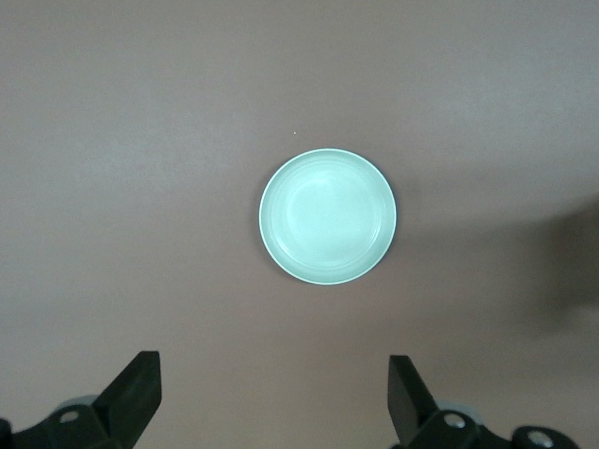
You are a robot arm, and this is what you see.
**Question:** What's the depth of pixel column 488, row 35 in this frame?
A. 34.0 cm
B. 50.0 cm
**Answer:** B

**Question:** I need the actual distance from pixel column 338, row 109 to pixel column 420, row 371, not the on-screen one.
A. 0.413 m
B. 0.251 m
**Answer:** A

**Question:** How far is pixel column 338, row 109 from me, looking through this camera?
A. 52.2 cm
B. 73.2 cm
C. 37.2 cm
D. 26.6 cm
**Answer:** A

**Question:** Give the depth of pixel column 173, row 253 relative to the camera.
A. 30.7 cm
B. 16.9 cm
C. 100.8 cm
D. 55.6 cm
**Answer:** D

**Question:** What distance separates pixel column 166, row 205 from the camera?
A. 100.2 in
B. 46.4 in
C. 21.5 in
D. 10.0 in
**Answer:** C

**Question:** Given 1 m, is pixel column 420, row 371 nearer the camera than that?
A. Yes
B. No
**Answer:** A

